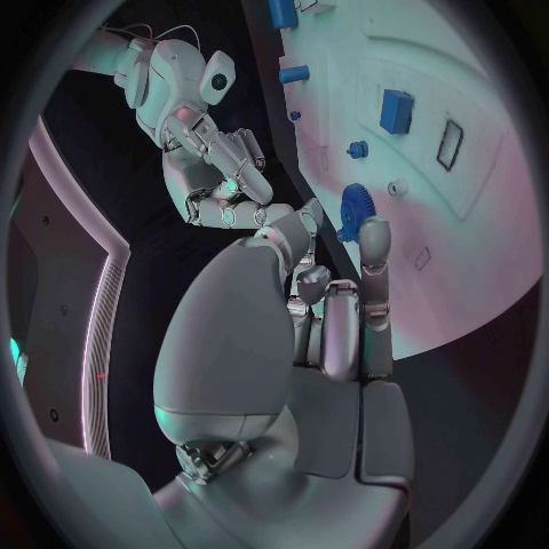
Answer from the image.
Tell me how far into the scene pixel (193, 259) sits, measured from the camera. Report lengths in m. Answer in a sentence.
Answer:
Seen from the camera, pixel (193, 259) lies at a depth of 0.901 metres.
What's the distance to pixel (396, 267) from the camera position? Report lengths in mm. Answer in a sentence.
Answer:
In camera coordinates, pixel (396, 267) has a depth of 130 millimetres.
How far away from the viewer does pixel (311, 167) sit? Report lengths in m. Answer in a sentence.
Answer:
The z-distance from the camera to pixel (311, 167) is 0.276 metres.
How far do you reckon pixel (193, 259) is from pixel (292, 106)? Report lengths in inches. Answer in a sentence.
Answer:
The vector from pixel (193, 259) to pixel (292, 106) has a length of 35.3 inches.
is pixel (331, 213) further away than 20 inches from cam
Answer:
No
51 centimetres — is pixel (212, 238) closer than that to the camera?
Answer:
No
